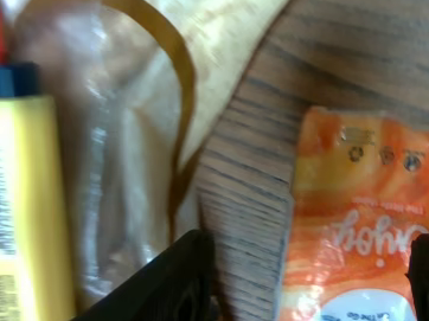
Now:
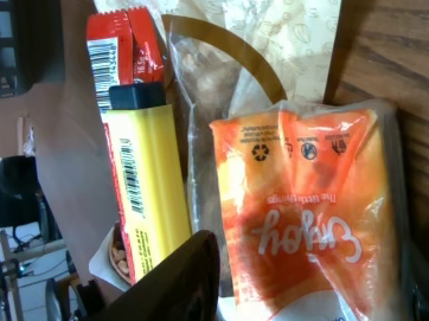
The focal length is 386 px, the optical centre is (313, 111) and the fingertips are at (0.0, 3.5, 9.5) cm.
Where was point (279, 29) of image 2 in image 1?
[212, 18]
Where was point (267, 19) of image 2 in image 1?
[206, 7]
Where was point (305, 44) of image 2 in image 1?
[232, 38]
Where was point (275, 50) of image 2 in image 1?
[200, 39]
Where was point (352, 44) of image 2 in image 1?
[264, 43]
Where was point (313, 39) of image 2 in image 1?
[242, 34]
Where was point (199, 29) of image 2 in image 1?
[131, 4]
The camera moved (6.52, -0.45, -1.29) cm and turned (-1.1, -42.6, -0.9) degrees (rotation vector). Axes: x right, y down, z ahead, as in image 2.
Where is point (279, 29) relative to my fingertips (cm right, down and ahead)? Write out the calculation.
Same point in image 1: (212, 18)
Lens distortion: small
Corrected for the turn = (212, 18) rotated by (1.1, 42.6, 0.9) degrees = (520, 1)
Disparity in x = 520 − 279 = 241 px
Pixels from centre = 520 − 313 = 207 px
Depth = (focal length × move right − pixels from centre × move ahead) / disparity = (386 × 6.52 − 207 × (-1.29)) / 241 = (2516.72 − (-267.03)) / 241 = 2783.75 / 241 = 11.6 cm
Right of the camera = (x − centre x) × depth / focal length = (279 − 313) × 11.6 / 386 = -1.0 cm
Down from the camera = (y − centre y) × depth / focal length = (29 − 111) × 11.6 / 386 = -2.5 cm
Offset = (right, down, depth) − fingertips = (-1.0, -2.5, 11.6) − (0.0, 3.5, 9.5) = (-1.0, -6.0, 2.1) cm
Is that point where the fingertips would close? no
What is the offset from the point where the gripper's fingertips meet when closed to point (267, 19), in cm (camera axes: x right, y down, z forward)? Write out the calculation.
Same point in image 1: (206, 7)
Lens distortion: small
Corrected for the turn = (206, 7) rotated by (1.1, 42.6, 0.9) degrees = (513, -10)
Disparity in x = 513 − 267 = 246 px
Pixels from centre = 513 − 313 = 200 px
Depth = (focal length × move right − pixels from centre × move ahead) / disparity = (386 × 6.52 − 200 × (-1.29)) / 246 = (2516.72 − (-258)) / 246 = 2774.72 / 246 = 11.3 cm
Right of the camera = (x − centre x) × depth / focal length = (267 − 313) × 11.3 / 386 = -1.3 cm
Down from the camera = (y − centre y) × depth / focal length = (19 − 111) × 11.3 / 386 = -2.7 cm
Offset = (right, down, depth) − fingertips = (-1.3, -2.7, 11.3) − (0.0, 3.5, 9.5) = (-1.3, -6.2, 1.8) cm
Is that point where the fingertips would close? no
